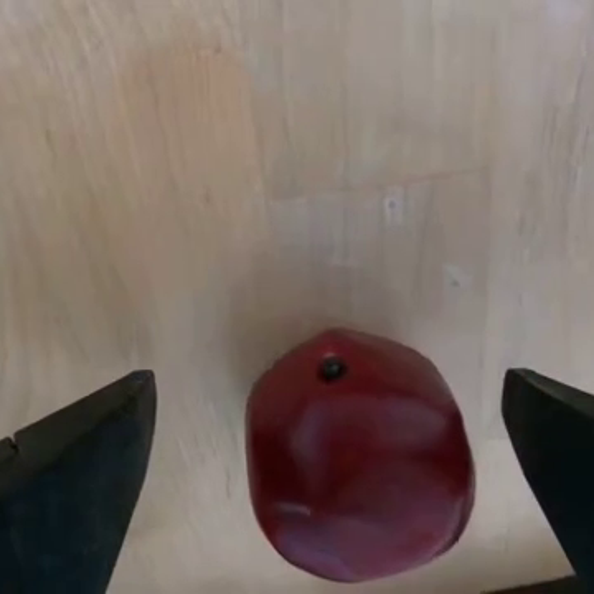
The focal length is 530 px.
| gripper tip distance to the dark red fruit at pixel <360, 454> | 1.6 centimetres |
